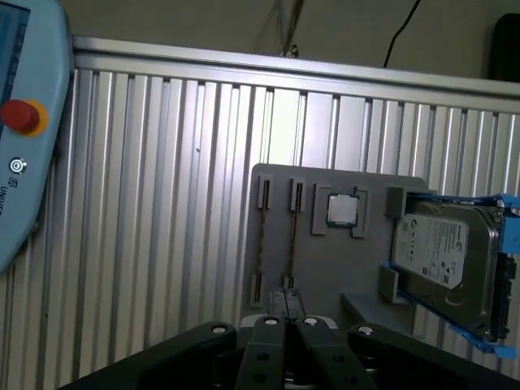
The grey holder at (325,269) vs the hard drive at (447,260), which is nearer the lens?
The hard drive
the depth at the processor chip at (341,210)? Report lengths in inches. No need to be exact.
Around 14 in
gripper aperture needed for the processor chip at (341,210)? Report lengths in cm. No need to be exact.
Around 3 cm
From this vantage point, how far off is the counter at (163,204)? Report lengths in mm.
Around 369 mm
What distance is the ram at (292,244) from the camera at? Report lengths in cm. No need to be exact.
Around 37 cm
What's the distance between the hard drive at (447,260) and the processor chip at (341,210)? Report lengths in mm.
Around 117 mm
